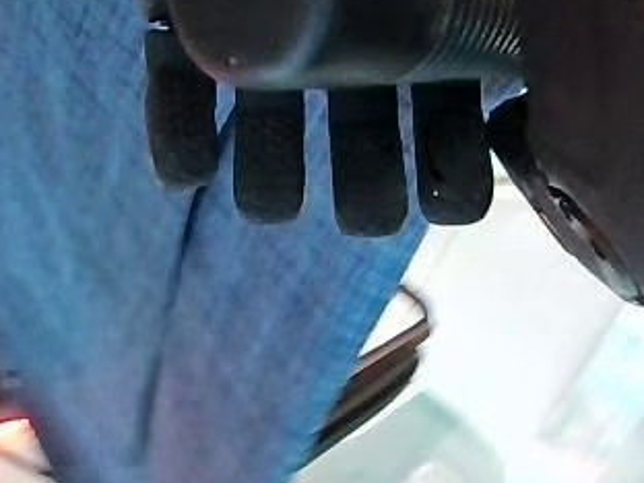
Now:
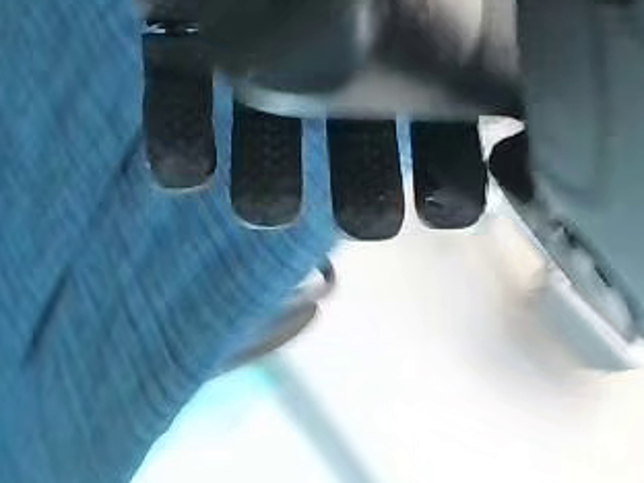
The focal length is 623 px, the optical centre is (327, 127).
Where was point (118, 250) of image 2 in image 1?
[200, 319]
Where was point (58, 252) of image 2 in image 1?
[146, 337]
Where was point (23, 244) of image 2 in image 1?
[113, 337]
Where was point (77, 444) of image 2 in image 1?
out of view
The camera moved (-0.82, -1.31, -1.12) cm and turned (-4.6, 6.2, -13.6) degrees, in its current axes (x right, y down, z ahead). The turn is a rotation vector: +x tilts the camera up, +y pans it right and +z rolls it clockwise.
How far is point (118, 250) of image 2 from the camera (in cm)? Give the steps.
Match in image 1: (200, 319)
Lens distortion: small
Corrected for the turn = (200, 319) rotated by (4.6, -6.2, 13.6) degrees = (95, 228)
Shift in x = 95 − 118 = -23 px
Pixels from centre = 95 − 327 = -232 px
Depth = (focal length × move right − pixels from centre × move ahead) ÷ shift = (623 × (-0.82) − (-232) × (-1.12)) ÷ (-23) = (-510.86 − 259.84) ÷ (-23) = -770.7 ÷ (-23) = 33.5 cm
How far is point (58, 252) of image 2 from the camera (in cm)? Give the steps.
Match in image 1: (146, 337)
Lens distortion: small
Corrected for the turn = (146, 337) rotated by (4.6, -6.2, 13.6) degrees = (35, 234)
Shift in x = 35 − 58 = -23 px
Pixels from centre = 35 − 327 = -292 px
Depth = (focal length × move right − pixels from centre × move ahead) ÷ shift = (623 × (-0.82) − (-292) × (-1.12)) ÷ (-23) = (-510.86 − 327.04) ÷ (-23) = -837.9 ÷ (-23) = 36.4 cm
